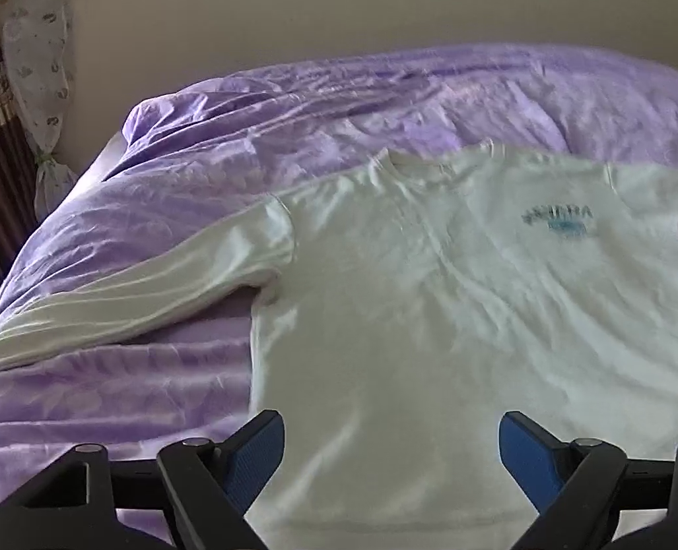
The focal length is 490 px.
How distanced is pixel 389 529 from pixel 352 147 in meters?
0.64

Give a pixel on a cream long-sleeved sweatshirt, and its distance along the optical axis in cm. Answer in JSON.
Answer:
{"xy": [455, 311], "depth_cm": 43.0}

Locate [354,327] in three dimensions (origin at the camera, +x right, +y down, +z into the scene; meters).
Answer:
(0.013, 0.044, 0.416)

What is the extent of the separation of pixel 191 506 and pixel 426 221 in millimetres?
530

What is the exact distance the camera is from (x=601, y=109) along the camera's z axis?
0.83m

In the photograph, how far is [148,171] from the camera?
71.4cm

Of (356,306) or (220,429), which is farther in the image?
(356,306)

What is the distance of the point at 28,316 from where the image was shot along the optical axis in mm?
428

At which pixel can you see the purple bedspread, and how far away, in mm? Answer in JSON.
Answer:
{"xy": [138, 388], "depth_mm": 358}

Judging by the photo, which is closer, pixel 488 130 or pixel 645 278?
pixel 645 278

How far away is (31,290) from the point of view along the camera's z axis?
1.591ft

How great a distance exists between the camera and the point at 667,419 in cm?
22.9

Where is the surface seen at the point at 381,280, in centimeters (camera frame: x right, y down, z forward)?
(4.2, 0.5, 48.5)

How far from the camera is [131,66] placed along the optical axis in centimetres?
188.3

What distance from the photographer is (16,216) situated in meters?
1.54

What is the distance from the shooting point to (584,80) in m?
1.01

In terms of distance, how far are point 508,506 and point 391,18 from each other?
2094mm

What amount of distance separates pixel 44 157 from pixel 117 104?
1.317ft

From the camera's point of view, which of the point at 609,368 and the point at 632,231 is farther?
the point at 632,231
